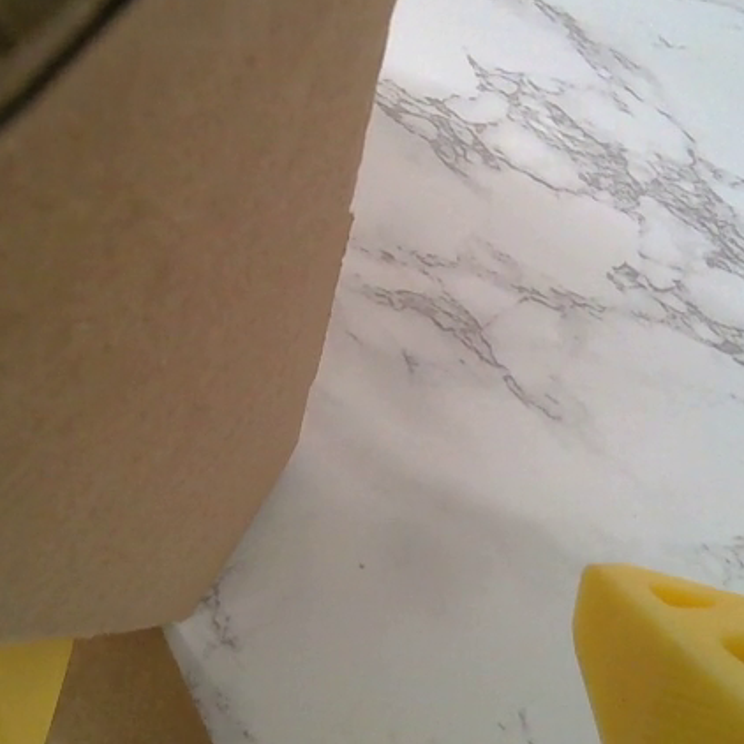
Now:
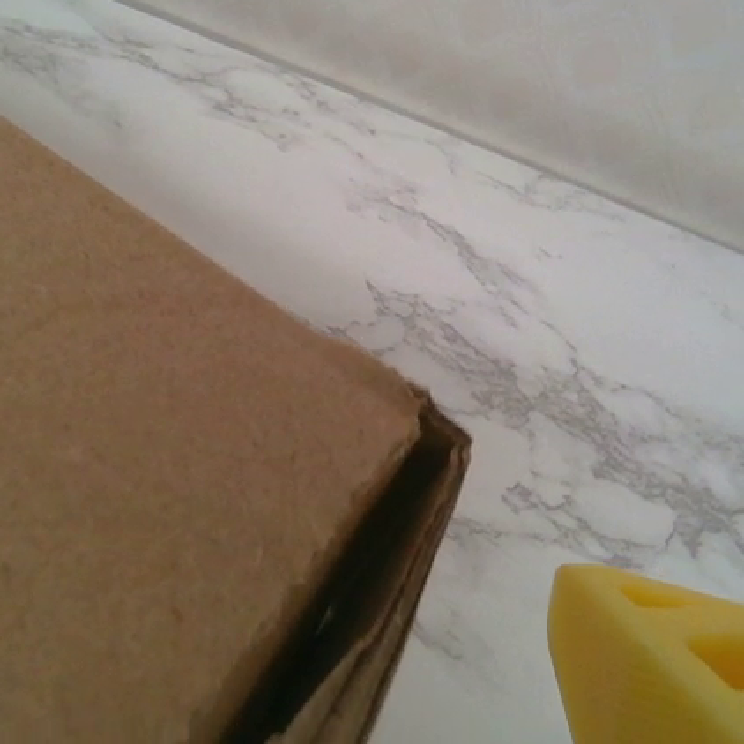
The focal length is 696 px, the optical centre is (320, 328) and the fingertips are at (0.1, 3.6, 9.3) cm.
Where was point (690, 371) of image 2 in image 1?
out of view
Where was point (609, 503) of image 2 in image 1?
[722, 291]
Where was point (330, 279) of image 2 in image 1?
[429, 51]
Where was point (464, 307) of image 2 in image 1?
[573, 89]
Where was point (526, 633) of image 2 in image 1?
[630, 401]
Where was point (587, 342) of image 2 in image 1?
[707, 135]
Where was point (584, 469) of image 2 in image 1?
[697, 257]
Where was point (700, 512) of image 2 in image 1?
out of view
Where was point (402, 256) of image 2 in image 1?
[507, 34]
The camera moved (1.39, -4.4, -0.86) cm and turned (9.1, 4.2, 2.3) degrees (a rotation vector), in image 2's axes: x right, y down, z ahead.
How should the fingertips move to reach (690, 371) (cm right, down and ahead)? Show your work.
Match in image 1: out of view, so can't triangulate
Estimated depth ≈ 30.5 cm
Right of the camera = (x − centre x) × depth ÷ focal length = (690 − 320) × 30.5 ÷ 696 = 16.2 cm
Down from the camera = (y − centre y) × depth ÷ focal length = (371 − 328) × 30.5 ÷ 696 = 1.9 cm
From the fingertips = (right, down, depth) − fingertips = (16.2, 1.9, 30.5) − (0.1, 3.6, 9.3) = (16.1, -1.7, 21.2) cm
Between the fingers? no
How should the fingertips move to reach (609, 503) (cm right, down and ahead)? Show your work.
Match in image 1: (722, 291)
Lens distortion: small
Without the rotation = (722, 291) rotated by (-9.1, -4.2, -2.3) degrees = (658, 387)
Disparity in y = 387 − 503 = -116 px
Pixels from centre = 387 − 328 = 59 px
Depth = (focal length × move down − pixels from centre × move ahead) ÷ disparity = (696 × (-4.4) − 59 × (-0.86)) ÷ (-116) = (-3062.4 − (-50.74)) ÷ (-116) = -3011.66 ÷ (-116) = 26.0 cm
Right of the camera = (x − centre x) × depth ÷ focal length = (609 − 320) × 26.0 ÷ 696 = 10.8 cm
Down from the camera = (y − centre y) × depth ÷ focal length = (503 − 328) × 26.0 ÷ 696 = 6.5 cm
From the fingertips = (right, down, depth) − fingertips = (10.8, 6.5, 26.0) − (0.1, 3.6, 9.3) = (10.7, 2.9, 16.7) cm
Between the fingers? no
